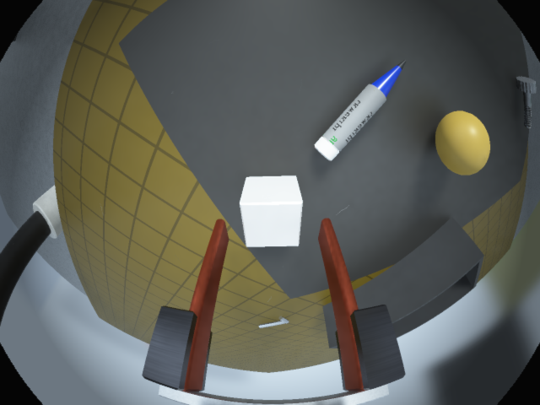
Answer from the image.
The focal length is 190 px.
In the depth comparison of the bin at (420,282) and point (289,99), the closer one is point (289,99).
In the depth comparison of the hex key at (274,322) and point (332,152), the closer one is point (332,152).
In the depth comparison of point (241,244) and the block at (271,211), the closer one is the block at (271,211).
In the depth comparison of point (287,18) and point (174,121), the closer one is point (287,18).
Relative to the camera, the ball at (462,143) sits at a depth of 3.3 in.
